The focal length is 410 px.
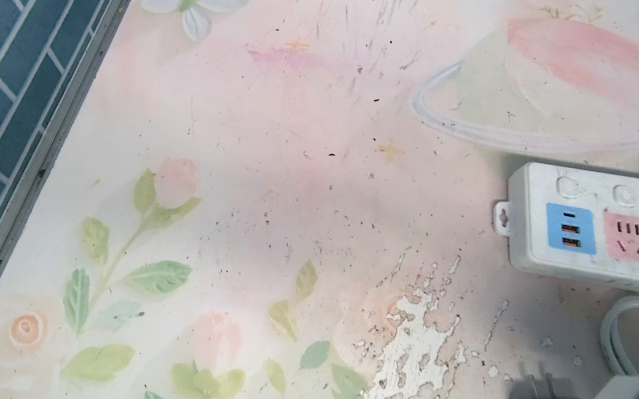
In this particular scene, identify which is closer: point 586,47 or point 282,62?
point 282,62

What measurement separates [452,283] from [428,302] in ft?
0.083

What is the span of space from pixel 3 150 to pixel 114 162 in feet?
0.366

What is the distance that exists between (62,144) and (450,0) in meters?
0.415

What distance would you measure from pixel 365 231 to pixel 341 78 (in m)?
0.146

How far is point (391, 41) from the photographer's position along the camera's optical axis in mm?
430

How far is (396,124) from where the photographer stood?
15.57 inches

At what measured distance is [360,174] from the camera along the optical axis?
1.229ft

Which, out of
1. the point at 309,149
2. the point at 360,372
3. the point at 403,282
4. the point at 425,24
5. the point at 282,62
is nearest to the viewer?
the point at 360,372

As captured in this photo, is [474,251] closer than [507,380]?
No

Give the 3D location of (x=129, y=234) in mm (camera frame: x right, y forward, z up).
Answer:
(-162, 335, -29)

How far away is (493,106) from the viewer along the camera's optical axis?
0.412m

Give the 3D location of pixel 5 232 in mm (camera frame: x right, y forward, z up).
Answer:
(-283, 339, -28)

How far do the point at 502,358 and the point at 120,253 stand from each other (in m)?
0.311

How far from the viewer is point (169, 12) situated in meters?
0.421

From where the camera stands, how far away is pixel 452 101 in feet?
1.346

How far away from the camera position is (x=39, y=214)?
13.11 inches

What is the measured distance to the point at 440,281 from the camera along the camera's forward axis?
348mm

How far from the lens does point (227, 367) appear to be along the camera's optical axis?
308mm

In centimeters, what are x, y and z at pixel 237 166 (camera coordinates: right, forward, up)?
(-7.6, 36.6, 2.7)

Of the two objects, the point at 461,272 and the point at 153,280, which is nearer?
the point at 153,280

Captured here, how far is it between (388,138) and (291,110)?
0.093 metres

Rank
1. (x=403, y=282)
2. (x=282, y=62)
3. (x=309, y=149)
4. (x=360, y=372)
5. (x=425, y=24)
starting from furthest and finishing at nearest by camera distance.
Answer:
(x=425, y=24) → (x=282, y=62) → (x=309, y=149) → (x=403, y=282) → (x=360, y=372)
